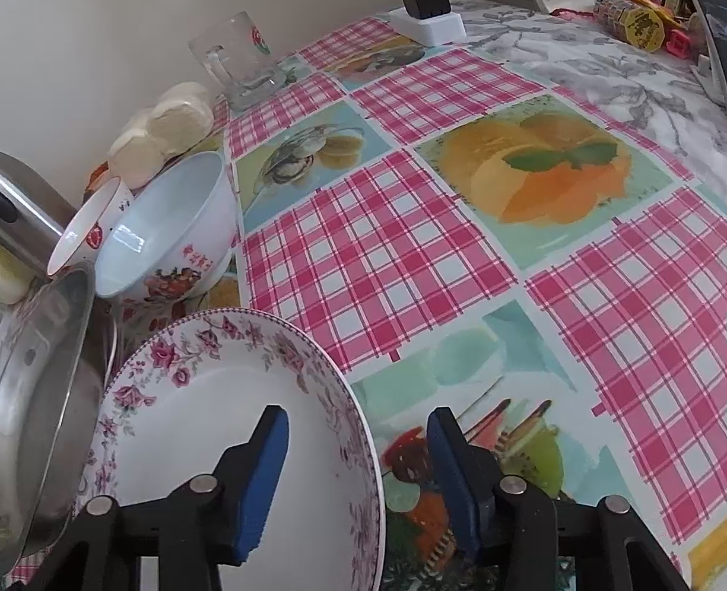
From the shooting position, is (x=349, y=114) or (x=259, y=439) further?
(x=349, y=114)

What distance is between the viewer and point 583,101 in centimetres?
19.1

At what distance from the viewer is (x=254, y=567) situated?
10.8 cm

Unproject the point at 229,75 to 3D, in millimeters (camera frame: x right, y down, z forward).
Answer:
(-148, -252, 338)

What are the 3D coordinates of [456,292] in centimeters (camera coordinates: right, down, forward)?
(4.0, -0.2, 15.2)

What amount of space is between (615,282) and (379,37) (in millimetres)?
425

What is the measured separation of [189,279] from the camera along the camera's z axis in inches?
6.96

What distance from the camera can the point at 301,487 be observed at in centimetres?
12.3

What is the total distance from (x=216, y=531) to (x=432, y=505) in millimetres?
75

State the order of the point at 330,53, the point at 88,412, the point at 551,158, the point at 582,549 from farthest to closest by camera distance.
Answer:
the point at 330,53
the point at 551,158
the point at 88,412
the point at 582,549

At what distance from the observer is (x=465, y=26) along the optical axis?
1.069ft

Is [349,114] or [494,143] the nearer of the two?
[494,143]

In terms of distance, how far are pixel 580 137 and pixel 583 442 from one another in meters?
0.170

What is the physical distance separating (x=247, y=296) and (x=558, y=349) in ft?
0.525

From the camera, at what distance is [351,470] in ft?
0.371

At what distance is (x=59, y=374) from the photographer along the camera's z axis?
0.666ft

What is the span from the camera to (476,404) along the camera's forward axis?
12.3cm

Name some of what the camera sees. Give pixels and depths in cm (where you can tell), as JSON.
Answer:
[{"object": "clear glass mug", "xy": [235, 61]}, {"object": "steel thermos jug", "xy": [10, 209]}, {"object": "pink checked tablecloth", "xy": [645, 316], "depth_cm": 11.2}]
